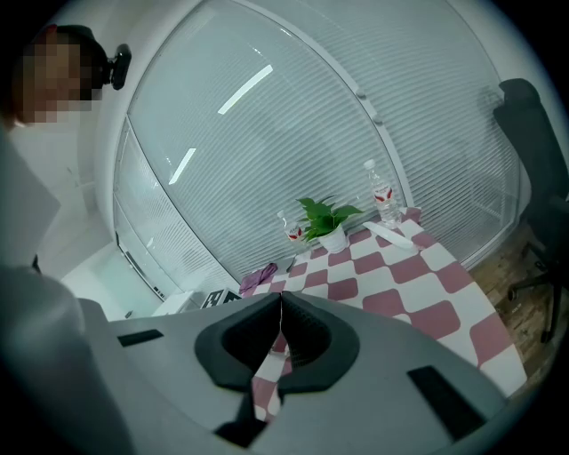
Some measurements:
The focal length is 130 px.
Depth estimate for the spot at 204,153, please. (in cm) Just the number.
56.6
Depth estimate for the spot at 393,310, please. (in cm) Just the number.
19.7
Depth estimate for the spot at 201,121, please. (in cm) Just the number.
49.7
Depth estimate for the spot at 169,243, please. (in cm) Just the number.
95.9
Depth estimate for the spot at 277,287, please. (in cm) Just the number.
51.1
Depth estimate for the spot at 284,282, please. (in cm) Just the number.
52.0
